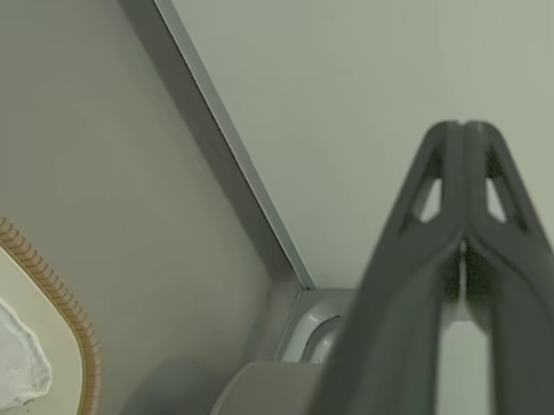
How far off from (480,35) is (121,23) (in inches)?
15.79

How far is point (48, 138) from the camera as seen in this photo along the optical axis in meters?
0.660

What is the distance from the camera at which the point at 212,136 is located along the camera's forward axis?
34.81 inches

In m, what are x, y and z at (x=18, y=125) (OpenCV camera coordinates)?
(-0.227, -0.077, 0.634)

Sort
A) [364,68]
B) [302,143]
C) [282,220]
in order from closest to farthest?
[364,68]
[302,143]
[282,220]

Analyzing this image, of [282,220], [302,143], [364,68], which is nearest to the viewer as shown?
[364,68]

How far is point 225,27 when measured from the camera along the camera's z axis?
68.0cm

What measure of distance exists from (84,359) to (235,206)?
1.458 feet

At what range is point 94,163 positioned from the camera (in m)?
0.711

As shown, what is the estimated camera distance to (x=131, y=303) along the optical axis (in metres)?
0.759

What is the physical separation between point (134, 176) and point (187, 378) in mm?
257

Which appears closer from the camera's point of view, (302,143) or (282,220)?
(302,143)

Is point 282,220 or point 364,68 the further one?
point 282,220

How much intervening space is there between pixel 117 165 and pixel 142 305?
15.8 cm

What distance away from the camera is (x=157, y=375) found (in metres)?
0.797

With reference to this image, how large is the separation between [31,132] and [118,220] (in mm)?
138

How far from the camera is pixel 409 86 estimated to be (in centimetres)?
65.5

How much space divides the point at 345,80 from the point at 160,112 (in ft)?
0.790

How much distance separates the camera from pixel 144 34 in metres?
0.775

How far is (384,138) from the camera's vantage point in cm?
71.5

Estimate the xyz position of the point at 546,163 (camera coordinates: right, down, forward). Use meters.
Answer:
(0.298, -0.044, 0.662)

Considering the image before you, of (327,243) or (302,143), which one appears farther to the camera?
(327,243)

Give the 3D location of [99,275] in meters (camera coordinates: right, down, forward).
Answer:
(-0.173, 0.065, 0.720)
